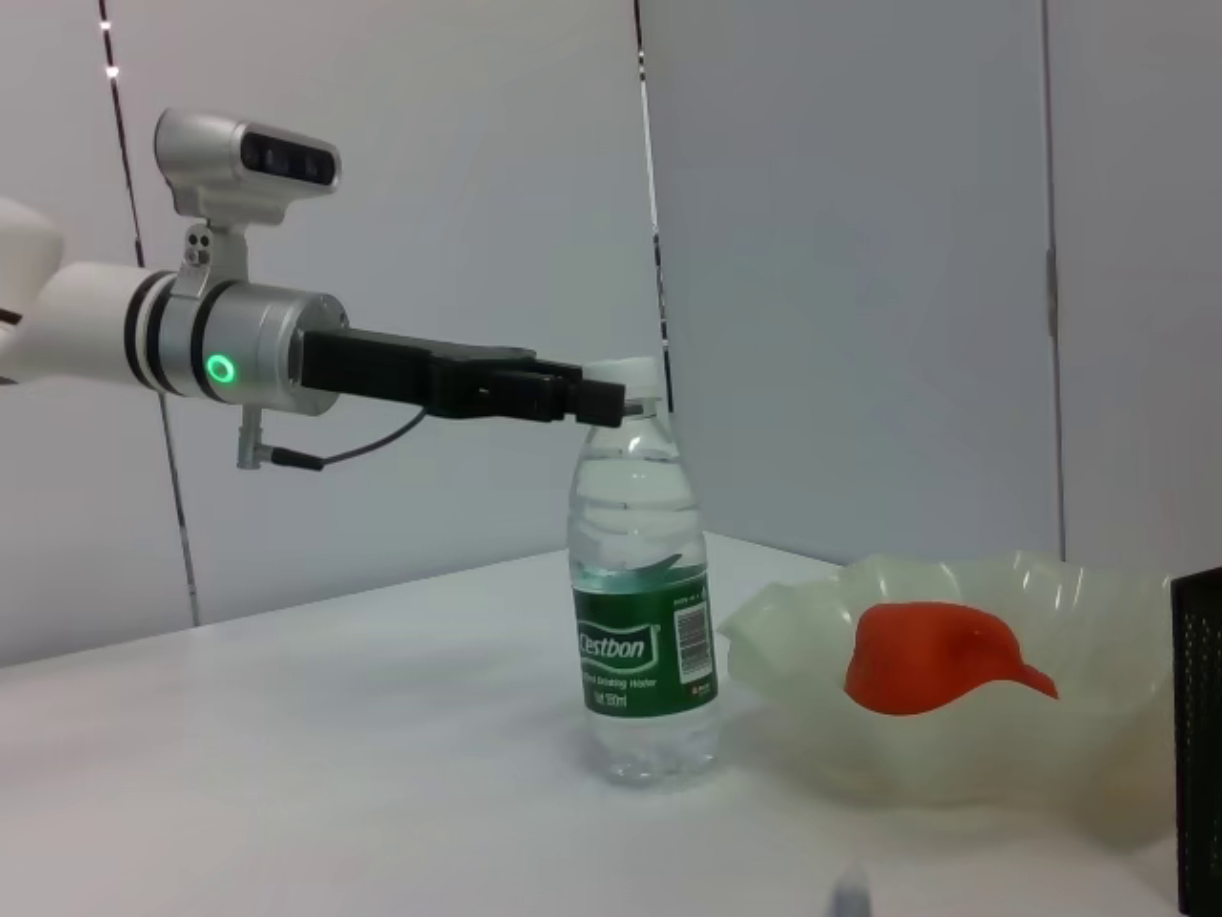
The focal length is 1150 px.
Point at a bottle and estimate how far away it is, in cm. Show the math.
Position in the image: (640, 608)
Edges: (618, 362), (658, 774)
Apparent size = √((658 − 618)² + (774 − 362)²) = 414 px
Real size ≈ 17.4 cm
Distance = focal length × real size / apparent size = 1150 × 17.4 / 414 = 48.3 cm
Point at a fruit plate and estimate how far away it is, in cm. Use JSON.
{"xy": [955, 734], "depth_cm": 42.4}
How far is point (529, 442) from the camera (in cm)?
96.3
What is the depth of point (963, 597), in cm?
58.9
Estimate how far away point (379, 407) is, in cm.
90.6
